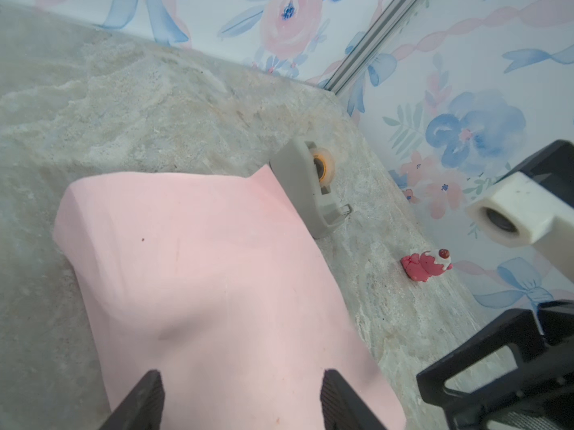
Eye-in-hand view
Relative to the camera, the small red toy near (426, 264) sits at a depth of 438 mm.
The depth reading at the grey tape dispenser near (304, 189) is 346 mm.
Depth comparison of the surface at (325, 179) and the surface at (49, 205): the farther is the surface at (325, 179).
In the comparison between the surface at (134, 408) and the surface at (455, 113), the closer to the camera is the surface at (134, 408).
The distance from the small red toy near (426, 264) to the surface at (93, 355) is 432 mm.
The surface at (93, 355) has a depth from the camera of 147 mm.
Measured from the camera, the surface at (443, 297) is 501 mm away.
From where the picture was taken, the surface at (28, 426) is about 115 mm away.
